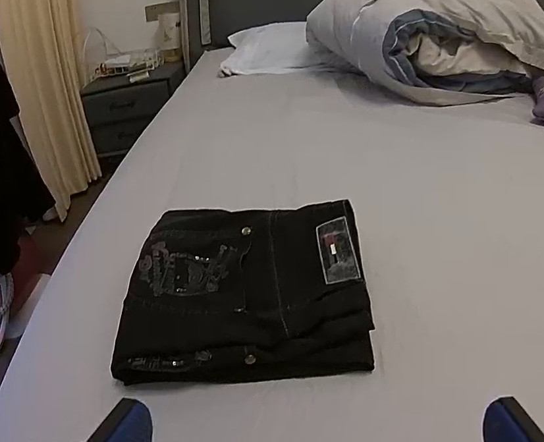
Q1. Along the optical axis, what's the offset from the point at column 465, row 335 to the point at column 67, row 229?
A1. roughly 1.315 m

Q2. Along the optical axis, what's the offset from the point at column 311, row 251 to the point at column 101, row 267?
A2. roughly 0.088 m

Q3. Along the optical axis, what's the offset from the point at column 541, row 388 to the point at column 174, row 172?
A3. roughly 0.457 m

Q4. What's the depth to the point at column 118, row 77?
A4. roughly 1.833 m

